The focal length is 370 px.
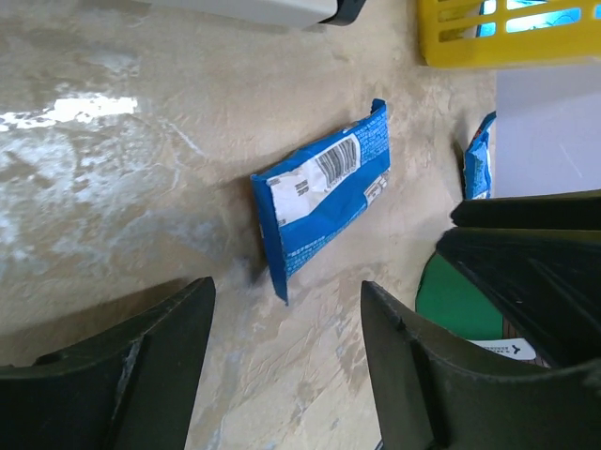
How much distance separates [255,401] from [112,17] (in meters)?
0.180

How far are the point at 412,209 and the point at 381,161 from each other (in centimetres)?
11.3

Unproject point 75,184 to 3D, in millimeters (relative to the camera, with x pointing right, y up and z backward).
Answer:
(-74, 14, -116)

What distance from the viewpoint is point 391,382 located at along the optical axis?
0.328ft

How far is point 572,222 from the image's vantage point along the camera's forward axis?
16.6 cm

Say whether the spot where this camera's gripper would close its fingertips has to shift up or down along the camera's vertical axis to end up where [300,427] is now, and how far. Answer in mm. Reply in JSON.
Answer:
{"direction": "down", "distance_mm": 99}

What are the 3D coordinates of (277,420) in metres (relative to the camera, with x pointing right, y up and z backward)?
(-0.016, -0.109, -0.206)

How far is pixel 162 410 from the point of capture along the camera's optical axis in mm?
95

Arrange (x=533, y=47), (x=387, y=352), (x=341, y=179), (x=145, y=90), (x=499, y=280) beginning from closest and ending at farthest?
(x=387, y=352) → (x=145, y=90) → (x=499, y=280) → (x=341, y=179) → (x=533, y=47)

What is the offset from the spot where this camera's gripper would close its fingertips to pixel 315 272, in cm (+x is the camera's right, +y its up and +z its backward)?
(1.3, -0.2, -7.3)

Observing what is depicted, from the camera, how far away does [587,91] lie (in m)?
0.503

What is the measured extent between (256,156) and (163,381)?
111mm

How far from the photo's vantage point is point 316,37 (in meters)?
0.203

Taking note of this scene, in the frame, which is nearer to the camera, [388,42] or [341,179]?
[341,179]

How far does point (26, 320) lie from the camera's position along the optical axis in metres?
0.110

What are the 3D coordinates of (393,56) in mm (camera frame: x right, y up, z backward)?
(66, 130, -275)

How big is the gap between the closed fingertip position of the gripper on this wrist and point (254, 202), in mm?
50

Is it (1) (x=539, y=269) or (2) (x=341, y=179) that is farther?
(2) (x=341, y=179)

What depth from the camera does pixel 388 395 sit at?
0.103 m

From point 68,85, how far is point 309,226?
10.9 cm

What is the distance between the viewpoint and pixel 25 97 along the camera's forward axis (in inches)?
4.11

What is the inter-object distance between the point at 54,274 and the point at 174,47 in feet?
0.301

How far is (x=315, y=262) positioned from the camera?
0.220 meters

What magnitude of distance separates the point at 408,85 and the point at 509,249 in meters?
0.198

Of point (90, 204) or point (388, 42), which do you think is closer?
point (90, 204)

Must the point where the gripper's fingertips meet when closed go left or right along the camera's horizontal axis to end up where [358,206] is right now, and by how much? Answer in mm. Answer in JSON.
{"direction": "right", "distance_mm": 38}

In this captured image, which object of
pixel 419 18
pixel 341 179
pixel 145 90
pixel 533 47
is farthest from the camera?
pixel 419 18
